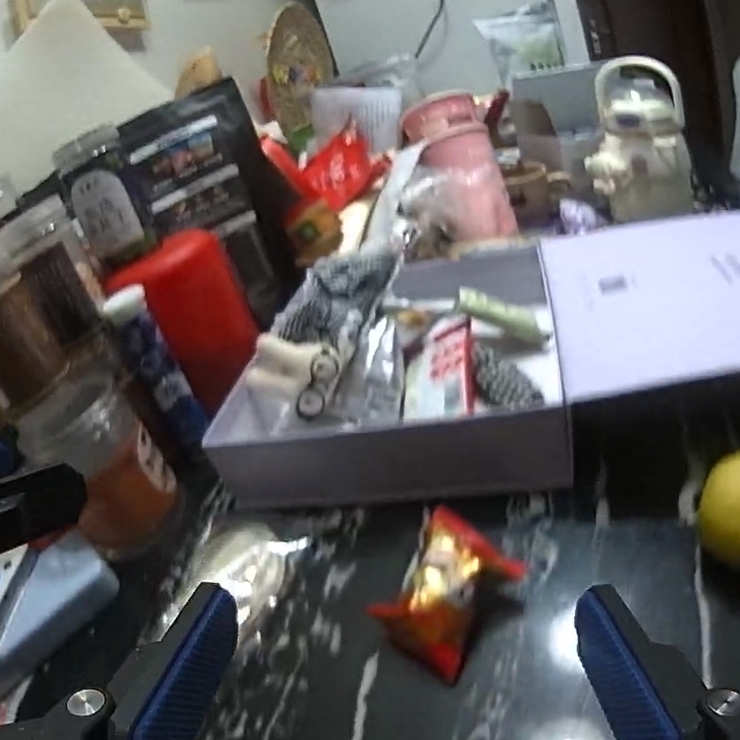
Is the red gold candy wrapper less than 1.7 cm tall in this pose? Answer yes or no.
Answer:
no
